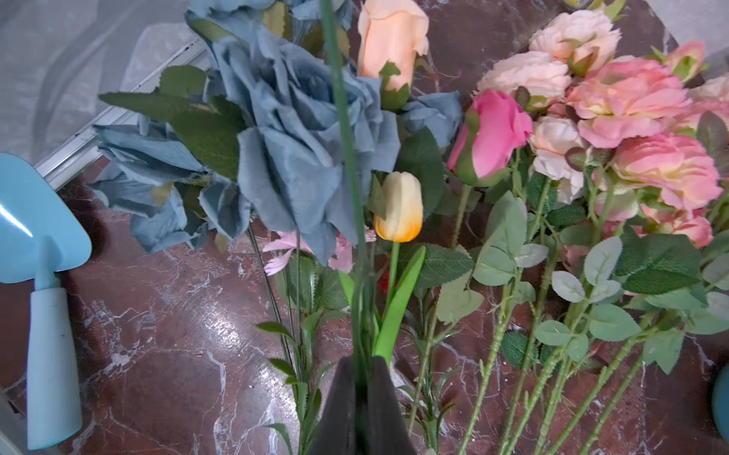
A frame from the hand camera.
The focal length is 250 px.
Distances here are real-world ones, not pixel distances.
The point at (96, 45) and the point at (639, 275): distance?
Around 48.6 cm

Please report the distance between the lens and the point at (96, 45).
Around 21.9 cm

Tell me how far into the scene the point at (527, 404) sits, measured from the camera.
Around 22.3 cm

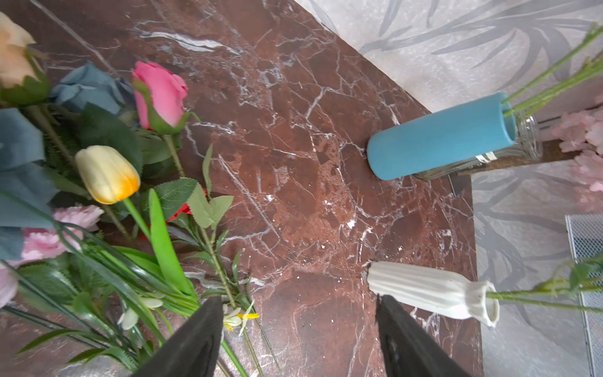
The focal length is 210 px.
The point at (291, 142) and the point at (70, 315): distance?
Around 30.1 cm

Please report the distance between the lens and the point at (70, 315).
Around 15.6 cm

Tell me how far into the scene the point at (226, 183) sits, measured from the camera.
Around 29.1 cm

